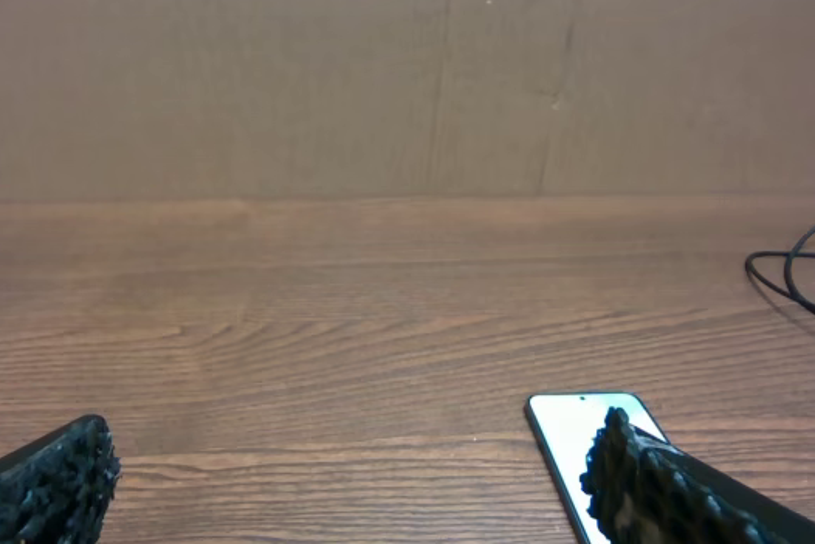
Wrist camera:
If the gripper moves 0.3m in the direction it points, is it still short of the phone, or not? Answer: No
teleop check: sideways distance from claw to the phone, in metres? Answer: Right by 0.13m
